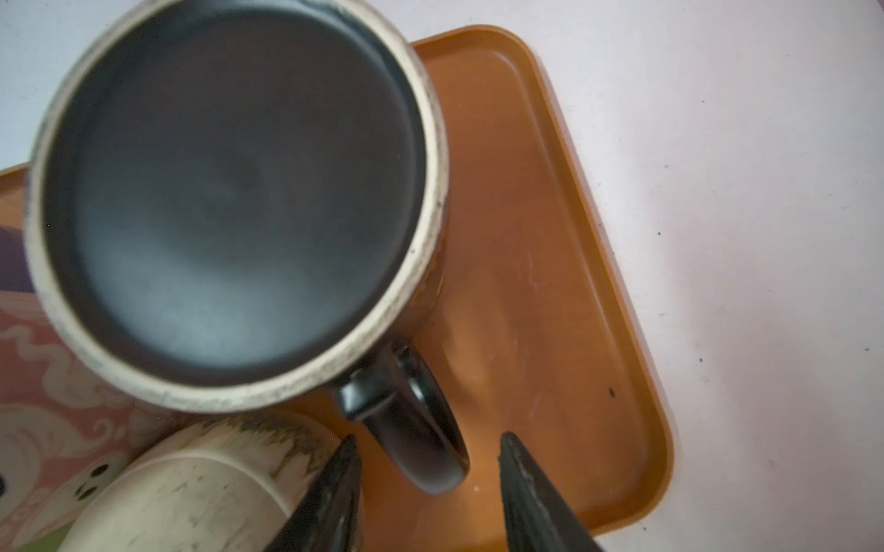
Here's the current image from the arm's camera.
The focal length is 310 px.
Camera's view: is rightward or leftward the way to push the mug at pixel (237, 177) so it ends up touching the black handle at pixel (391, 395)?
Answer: rightward
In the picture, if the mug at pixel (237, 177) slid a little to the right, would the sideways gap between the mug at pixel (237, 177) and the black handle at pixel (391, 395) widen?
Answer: no
